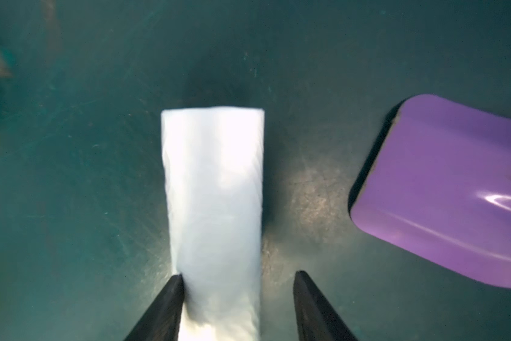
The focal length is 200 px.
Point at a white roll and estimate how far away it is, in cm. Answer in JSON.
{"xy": [213, 138], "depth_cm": 7.7}
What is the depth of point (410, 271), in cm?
11.8
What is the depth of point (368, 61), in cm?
10.0
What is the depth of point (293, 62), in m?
0.103
